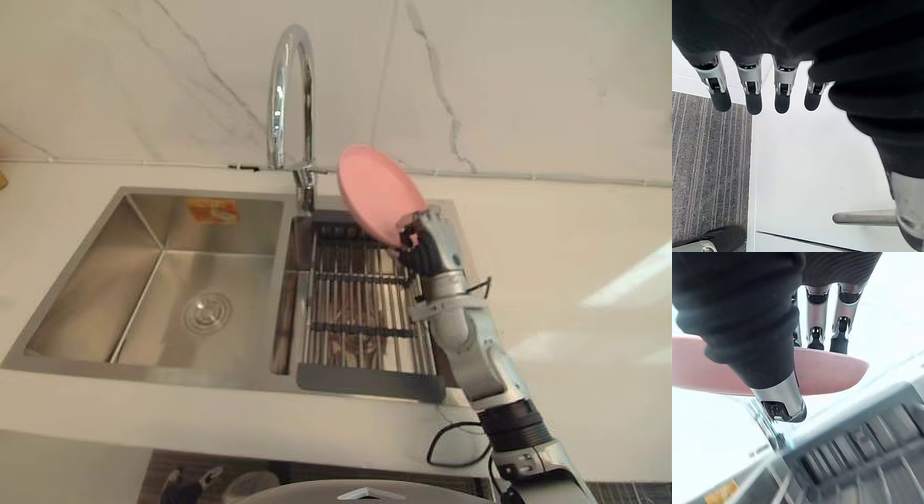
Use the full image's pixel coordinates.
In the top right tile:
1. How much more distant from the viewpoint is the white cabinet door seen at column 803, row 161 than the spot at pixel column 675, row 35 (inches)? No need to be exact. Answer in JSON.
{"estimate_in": 11}
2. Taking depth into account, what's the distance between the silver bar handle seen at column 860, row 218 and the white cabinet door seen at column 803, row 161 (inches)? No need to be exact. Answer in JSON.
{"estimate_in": 8}
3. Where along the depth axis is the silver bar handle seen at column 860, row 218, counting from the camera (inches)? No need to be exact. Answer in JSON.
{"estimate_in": 6}
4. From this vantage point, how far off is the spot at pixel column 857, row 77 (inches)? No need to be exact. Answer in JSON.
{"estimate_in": 2}
